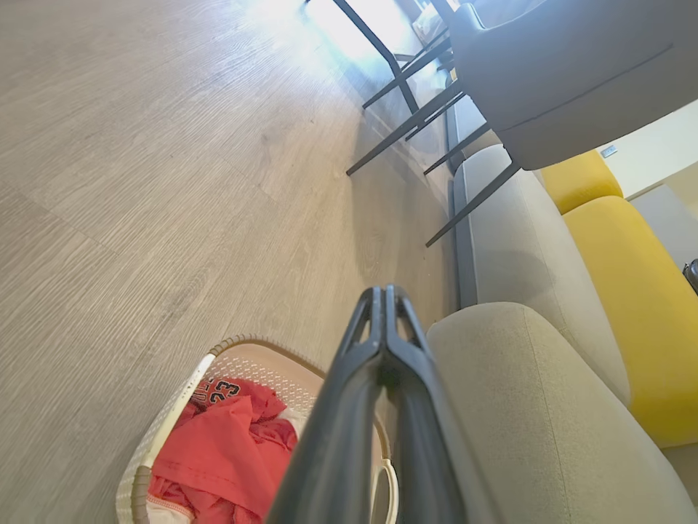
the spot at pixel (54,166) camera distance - 526 mm
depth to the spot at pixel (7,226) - 457 mm
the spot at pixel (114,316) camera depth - 494 mm
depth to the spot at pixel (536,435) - 487 mm
